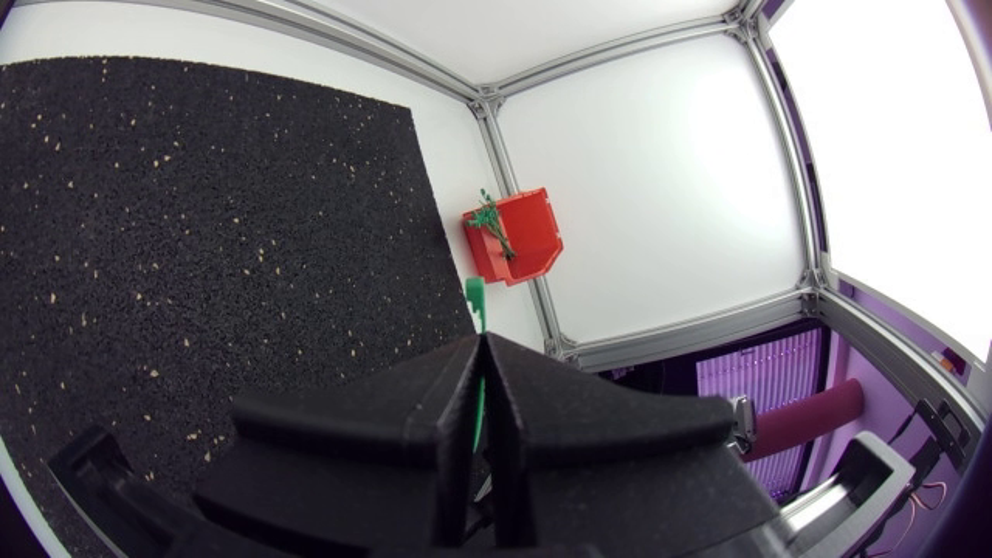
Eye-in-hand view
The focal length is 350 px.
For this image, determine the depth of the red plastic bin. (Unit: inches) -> 30.5 inches
